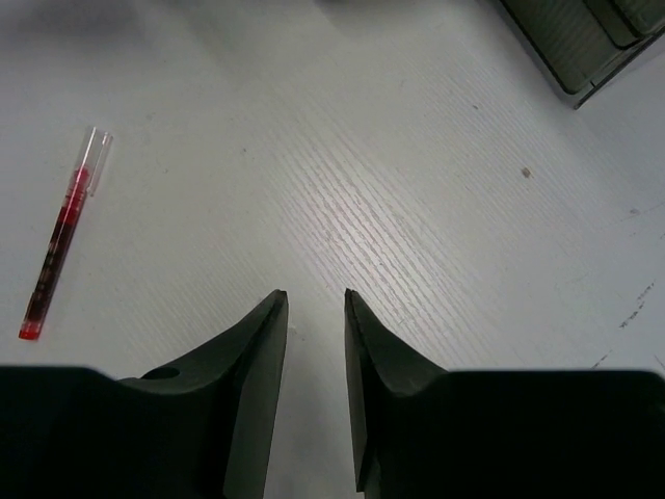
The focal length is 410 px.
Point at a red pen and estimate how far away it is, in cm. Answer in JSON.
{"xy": [94, 153], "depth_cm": 27.2}
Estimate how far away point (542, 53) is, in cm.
27.2
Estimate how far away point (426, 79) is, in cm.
27.8
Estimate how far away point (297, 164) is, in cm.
27.0
